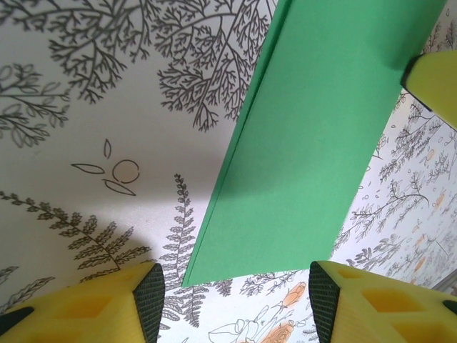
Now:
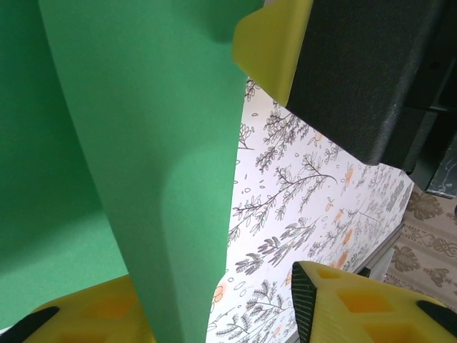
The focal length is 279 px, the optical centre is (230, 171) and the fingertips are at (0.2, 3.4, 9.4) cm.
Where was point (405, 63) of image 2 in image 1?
out of view
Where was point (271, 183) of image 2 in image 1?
[384, 194]
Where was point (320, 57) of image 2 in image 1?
out of view
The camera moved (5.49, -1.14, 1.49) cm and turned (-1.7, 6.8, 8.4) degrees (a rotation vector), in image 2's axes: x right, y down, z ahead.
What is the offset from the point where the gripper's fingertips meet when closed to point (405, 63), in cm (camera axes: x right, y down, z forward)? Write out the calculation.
In image 1: out of view, so can't triangulate
Depth by eye ≈ 7.6 cm
Right of the camera = (x - centre x) * depth / focal length = (405 - 230) * 7.6 / 279 = 4.8 cm
Down from the camera = (y - centre y) * depth / focal length = (63 - 171) * 7.6 / 279 = -2.9 cm
Offset = (right, down, depth) - fingertips = (4.8, -2.9, 7.6) - (0.2, 3.4, 9.4) = (4.6, -6.3, -1.8) cm
Is that point where the fingertips would close? no
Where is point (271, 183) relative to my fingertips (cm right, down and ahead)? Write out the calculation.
In image 1: (384, 194)
Lens distortion: small
Without the rotation = (384, 194) rotated by (1.7, -6.8, -8.4) degrees = (344, 166)
Disparity in x = 344 - 271 = 73 px
Pixels from centre = 344 - 230 = 114 px
Depth = (focal length * move right - pixels from centre * move ahead) / disparity = (279 * 5.49 - 114 * 1.49) / 73 = (1531.71 - 169.86) / 73 = 1361.85 / 73 = 18.7 cm
Right of the camera = (x - centre x) * depth / focal length = (271 - 230) * 18.7 / 279 = 2.7 cm
Down from the camera = (y - centre y) * depth / focal length = (183 - 171) * 18.7 / 279 = 0.8 cm
Offset = (right, down, depth) - fingertips = (2.7, 0.8, 18.7) - (0.2, 3.4, 9.4) = (2.5, -2.6, 9.3) cm
Is that point where the fingertips would close? no
